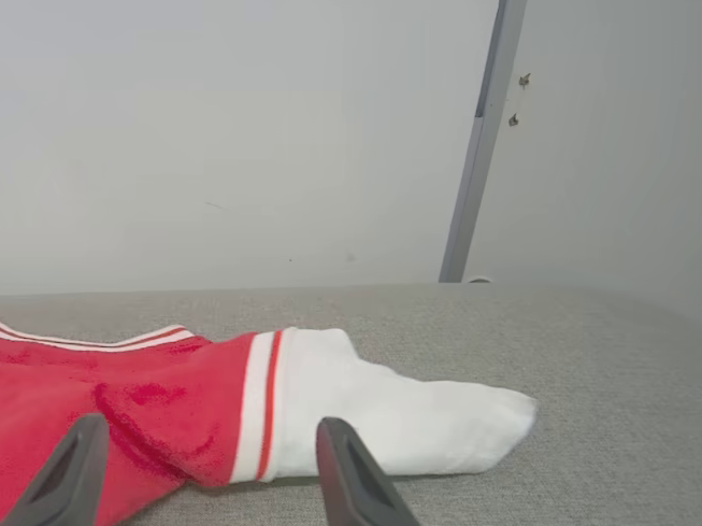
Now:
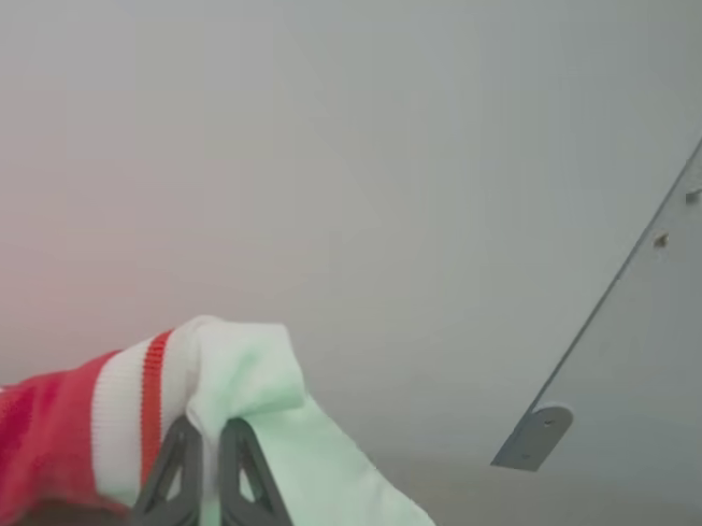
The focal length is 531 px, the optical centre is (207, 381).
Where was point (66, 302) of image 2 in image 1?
[62, 236]
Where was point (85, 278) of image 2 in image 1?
[74, 212]
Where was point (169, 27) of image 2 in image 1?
[110, 13]
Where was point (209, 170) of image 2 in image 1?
[153, 112]
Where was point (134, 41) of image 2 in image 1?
[89, 26]
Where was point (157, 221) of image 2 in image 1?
[122, 157]
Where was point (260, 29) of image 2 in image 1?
[172, 5]
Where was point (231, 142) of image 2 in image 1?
[165, 88]
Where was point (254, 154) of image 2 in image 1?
[183, 94]
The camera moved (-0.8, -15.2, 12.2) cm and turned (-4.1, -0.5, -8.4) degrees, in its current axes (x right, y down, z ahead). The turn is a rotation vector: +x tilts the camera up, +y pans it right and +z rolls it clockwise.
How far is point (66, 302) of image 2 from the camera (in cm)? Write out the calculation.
Match in image 1: (62, 236)
Lens distortion: small
With the camera's turn undone = (62, 236) rotated by (4.1, 0.5, 8.4) degrees = (90, 175)
Shift in y = 175 - 302 = -127 px
Pixels from centre = 175 - 381 = -206 px
Depth = (focal length × move down - pixels from centre × move ahead) / shift = (531 × (-15.2) - (-206) × 12.2) / (-127) = (-8071.2 - (-2513.2)) / (-127) = -5558 / (-127) = 43.8 cm
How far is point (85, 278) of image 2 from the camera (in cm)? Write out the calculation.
Match in image 1: (74, 212)
Lens distortion: small
With the camera's turn undone = (74, 212) rotated by (4.1, 0.5, 8.4) degrees = (105, 152)
Shift in y = 152 - 278 = -126 px
Pixels from centre = 152 - 381 = -229 px
Depth = (focal length × move down - pixels from centre × move ahead) / shift = (531 × (-15.2) - (-229) × 12.2) / (-126) = (-8071.2 - (-2793.8)) / (-126) = -5277.4 / (-126) = 41.9 cm
